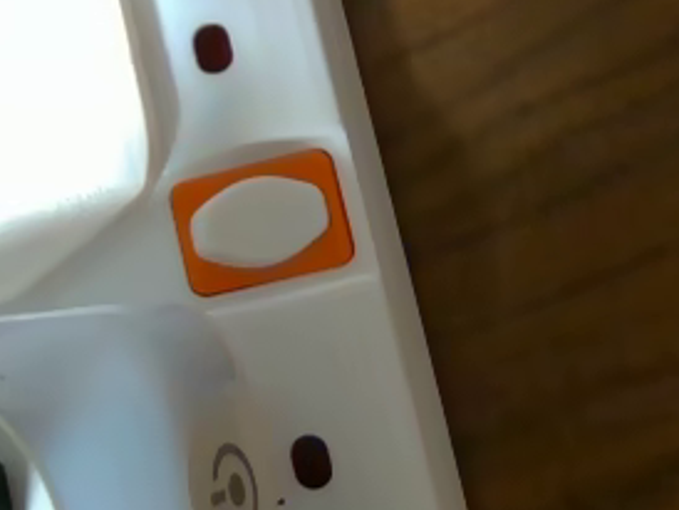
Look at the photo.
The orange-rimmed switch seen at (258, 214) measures 2.2 cm across.
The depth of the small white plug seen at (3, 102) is 11.0 cm.
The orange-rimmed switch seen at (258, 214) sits 10.4 cm from the camera.
